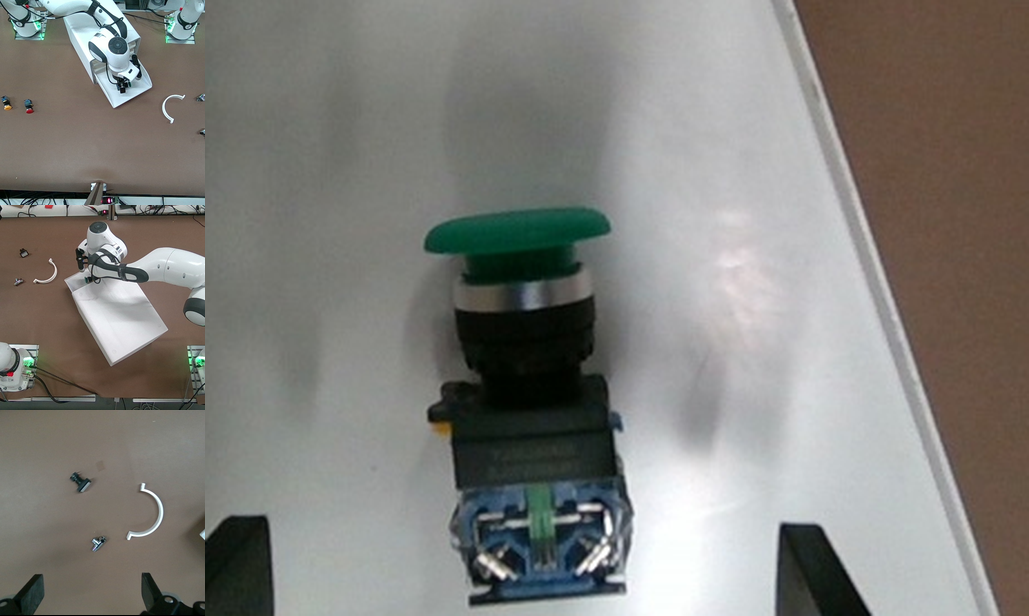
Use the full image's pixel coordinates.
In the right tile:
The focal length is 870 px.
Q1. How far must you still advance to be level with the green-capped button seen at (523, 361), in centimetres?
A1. 1.8

